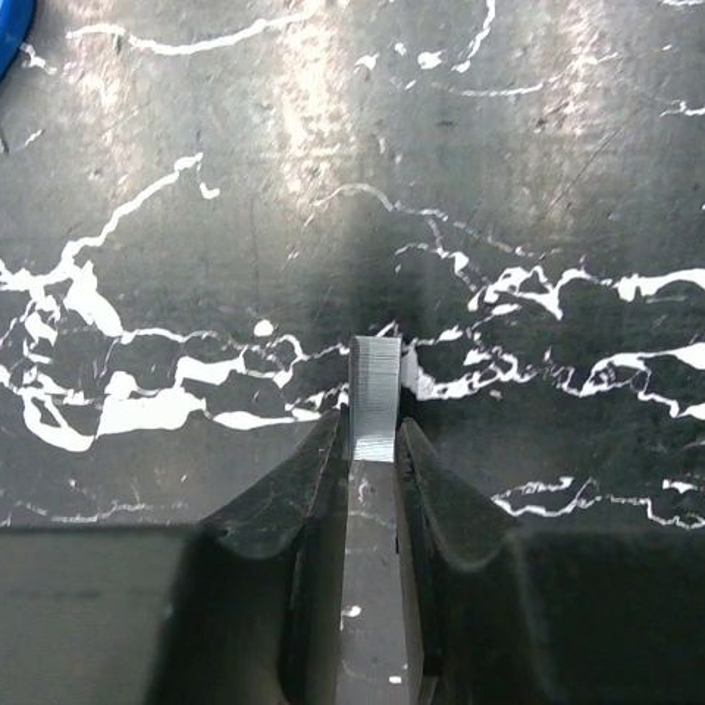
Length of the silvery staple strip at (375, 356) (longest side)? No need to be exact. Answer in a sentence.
End to end, the silvery staple strip at (375, 356) spans about 3 cm.
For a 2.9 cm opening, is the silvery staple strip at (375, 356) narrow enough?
Yes.
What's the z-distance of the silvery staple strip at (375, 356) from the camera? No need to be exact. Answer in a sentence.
The estimated depth of the silvery staple strip at (375, 356) from the camera is 15 cm.
